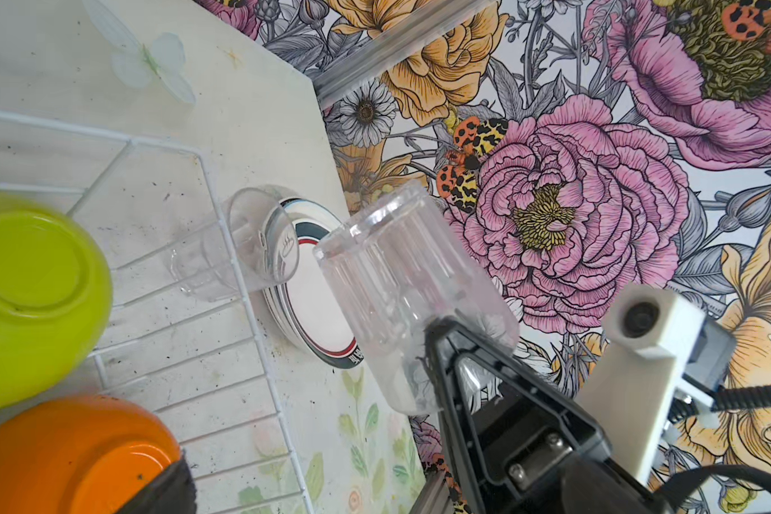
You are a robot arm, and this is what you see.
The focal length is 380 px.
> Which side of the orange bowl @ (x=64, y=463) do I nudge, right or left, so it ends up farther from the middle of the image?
Right
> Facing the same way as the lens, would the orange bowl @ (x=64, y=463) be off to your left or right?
Left
